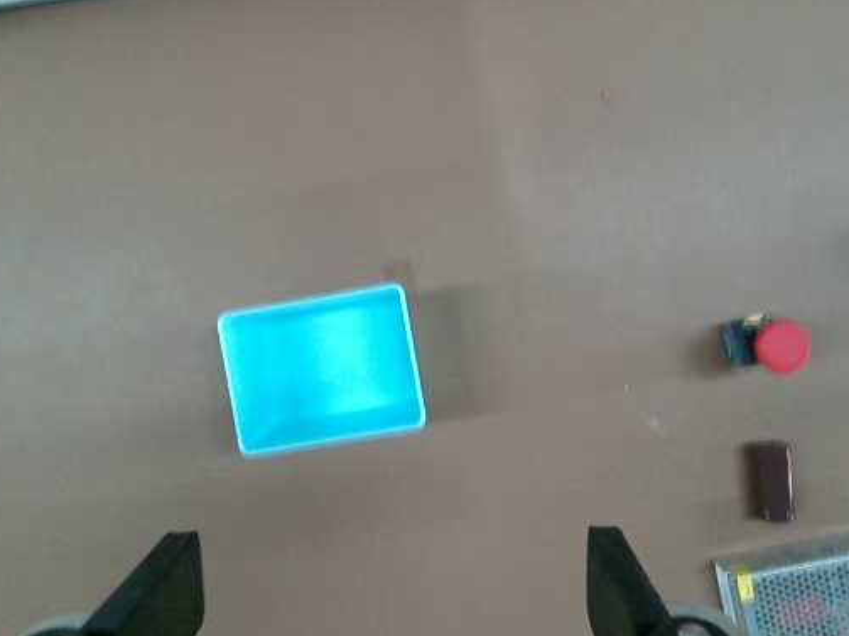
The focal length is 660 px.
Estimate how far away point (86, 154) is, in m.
0.567
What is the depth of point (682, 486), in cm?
54.8
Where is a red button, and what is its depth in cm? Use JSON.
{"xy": [784, 344], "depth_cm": 47.0}
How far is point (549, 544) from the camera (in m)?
0.553
